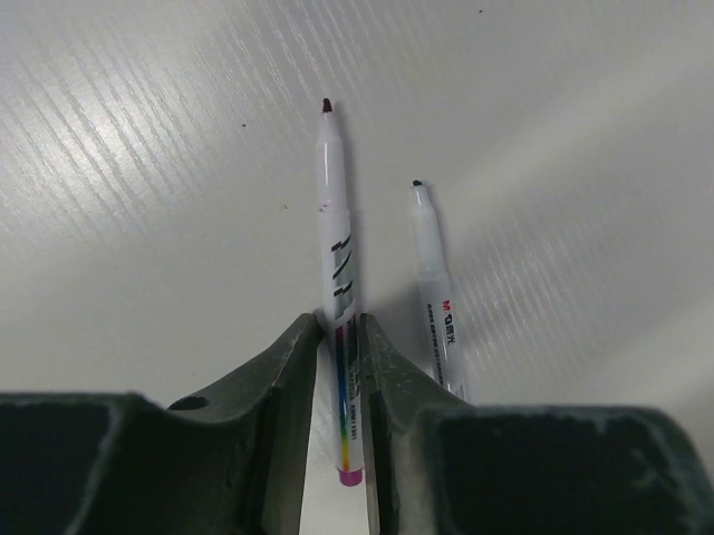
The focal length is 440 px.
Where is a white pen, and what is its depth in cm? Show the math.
Position in the image: (435, 284)
Endpoints: (420, 293), (451, 288)
Span in pixels = √((451 - 420)² + (293 - 288)²) = 31 px
Physical span ≈ 1.0 cm
Distance = focal length × physical span / span in pixels = 440 × 1.0 / 31 = 14.2 cm
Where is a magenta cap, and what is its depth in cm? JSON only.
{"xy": [348, 478], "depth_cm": 16.2}
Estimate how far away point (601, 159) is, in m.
0.137
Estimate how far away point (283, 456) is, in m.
0.079
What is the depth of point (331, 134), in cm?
13.3
